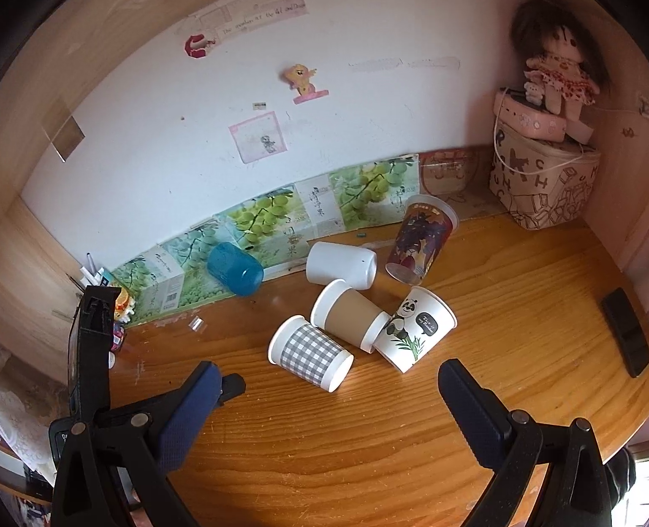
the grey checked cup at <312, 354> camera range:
0.27 metres
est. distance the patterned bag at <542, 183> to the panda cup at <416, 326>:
0.31 metres
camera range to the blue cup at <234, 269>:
0.40 metres
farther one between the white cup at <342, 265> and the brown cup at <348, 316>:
The white cup
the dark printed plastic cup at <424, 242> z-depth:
0.32 metres
